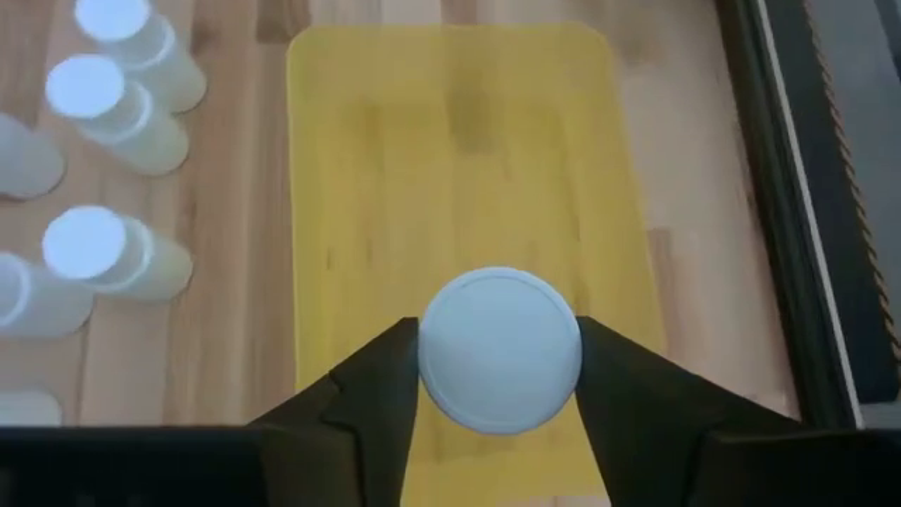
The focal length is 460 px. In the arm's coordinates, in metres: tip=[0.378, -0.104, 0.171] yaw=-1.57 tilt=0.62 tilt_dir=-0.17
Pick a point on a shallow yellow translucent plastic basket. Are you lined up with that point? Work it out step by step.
Shallow yellow translucent plastic basket: pixel (461, 173)
Where the gripper would land, going straight down: (497, 333)
Gap right in the picture ≈ 0.016 m, ignoring height (the point only appears left of the landing spot because of the viewpoint)
Gap up in the picture ≈ 0.124 m
Picture right, in the arm's axes = (cos(yaw), sin(yaw)) = (cos(-1.57), sin(-1.57)) = (0.001, -1.000)
Picture up, in the arm's axes = (-sin(yaw), cos(yaw)) = (1.000, 0.001)
Move = gap right * picture right + gap up * picture up = 0.016 * (0.001, -1.000) + 0.124 * (1.000, 0.001) = (0.124, -0.016) m
Goal = tip + move = (0.378, -0.104) + (0.124, -0.016) = (0.502, -0.120) m
Distance to move = sqrt(0.124^2 + (-0.016)^2) = 0.125 m
Lined up (within 0.02 m)? 0.125 >= 0.02, so no
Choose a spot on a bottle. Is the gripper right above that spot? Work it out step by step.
Bottle: pixel (95, 97)
Where the gripper would land, going straight down: (497, 333)
Gap right in the picture ≈ -0.179 m
Gap up in the picture ≈ 0.122 m
Picture right, in the arm's axes = (cos(yaw), sin(yaw)) = (cos(-1.57), sin(-1.57)) = (0.001, -1.000)
Picture up, in the arm's axes = (-sin(yaw), cos(yaw)) = (1.000, 0.001)
Move = gap right * picture right + gap up * picture up = -0.179 * (0.001, -1.000) + 0.122 * (1.000, 0.001) = (0.122, 0.179) m
Goal = tip + move = (0.378, -0.104) + (0.122, 0.179) = (0.500, 0.075) m
Distance to move = sqrt(0.122^2 + 0.179^2) = 0.217 m
Lined up (within 0.02 m)? 0.217 >= 0.02, so no
